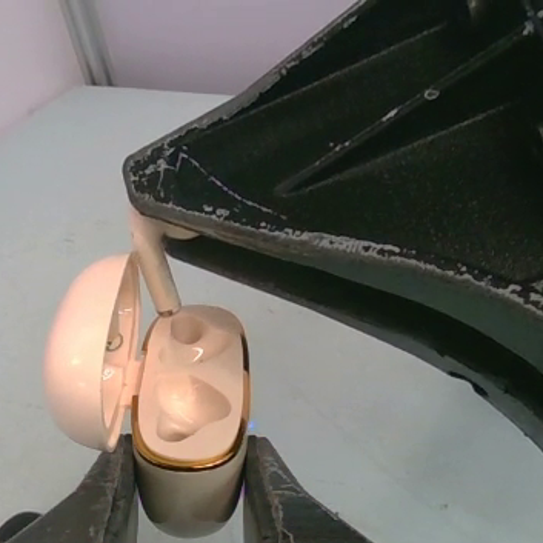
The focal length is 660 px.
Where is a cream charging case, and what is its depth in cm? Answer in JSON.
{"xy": [174, 377], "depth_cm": 13.4}
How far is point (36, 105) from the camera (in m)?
0.83
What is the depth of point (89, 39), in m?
0.84
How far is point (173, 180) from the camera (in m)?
0.14
